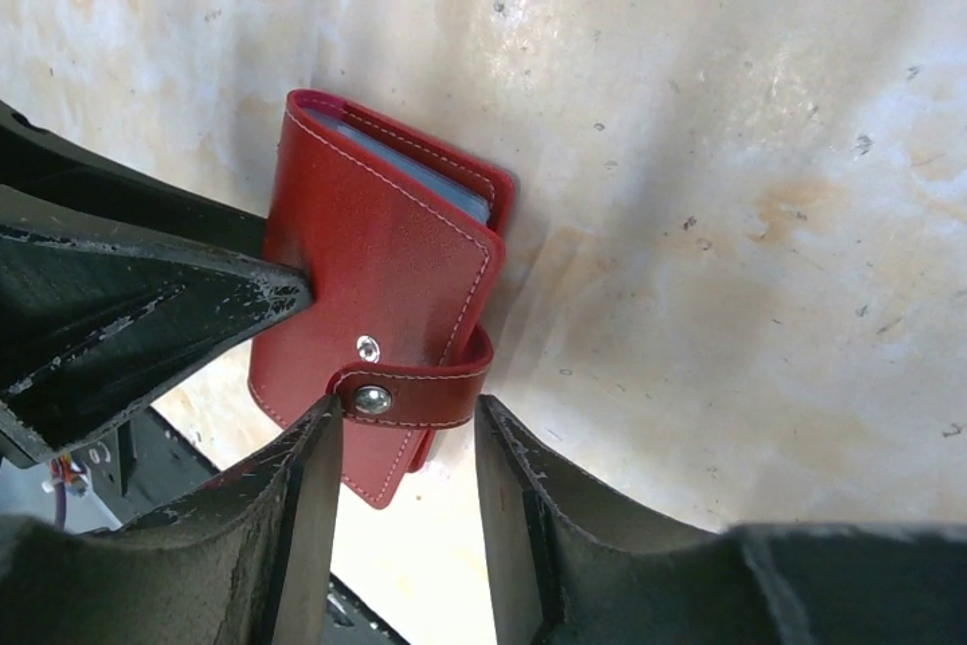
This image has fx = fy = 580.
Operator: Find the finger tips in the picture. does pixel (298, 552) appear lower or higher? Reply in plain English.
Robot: In the picture, pixel (298, 552) appears lower than the finger tips.
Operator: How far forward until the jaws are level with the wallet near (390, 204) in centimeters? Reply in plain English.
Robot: 3.6 cm forward.
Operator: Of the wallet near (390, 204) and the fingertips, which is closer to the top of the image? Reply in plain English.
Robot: The wallet near (390, 204) is closer to the top edge than the fingertips.
